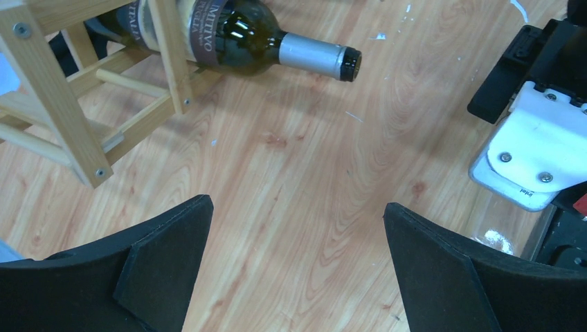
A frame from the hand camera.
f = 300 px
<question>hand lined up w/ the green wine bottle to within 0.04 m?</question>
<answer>no</answer>
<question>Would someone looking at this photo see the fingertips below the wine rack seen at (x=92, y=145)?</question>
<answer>yes</answer>
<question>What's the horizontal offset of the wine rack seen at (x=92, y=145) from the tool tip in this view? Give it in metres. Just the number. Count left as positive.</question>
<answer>0.147</answer>
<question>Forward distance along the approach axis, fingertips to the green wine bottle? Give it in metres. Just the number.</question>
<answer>0.167</answer>
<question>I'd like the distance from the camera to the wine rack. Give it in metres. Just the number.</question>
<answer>0.209</answer>
